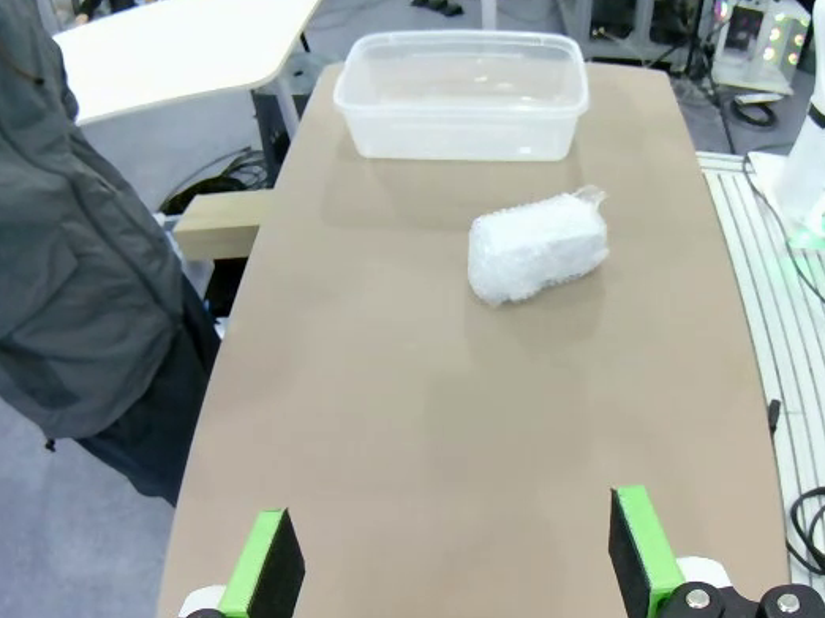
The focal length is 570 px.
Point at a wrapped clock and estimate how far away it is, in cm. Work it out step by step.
Pixel: (538, 248)
Edge pixels: (468, 267), (606, 228)
Size in the image = sqrt((606 - 468)^2 + (267 - 228)^2) = 143 px
Real size ≈ 15.4 cm
Depth = focal length * real size / size in the image = 570 * 15.4 / 143 = 61.4 cm
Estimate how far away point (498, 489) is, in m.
0.519
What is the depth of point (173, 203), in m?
1.974
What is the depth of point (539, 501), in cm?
51.2
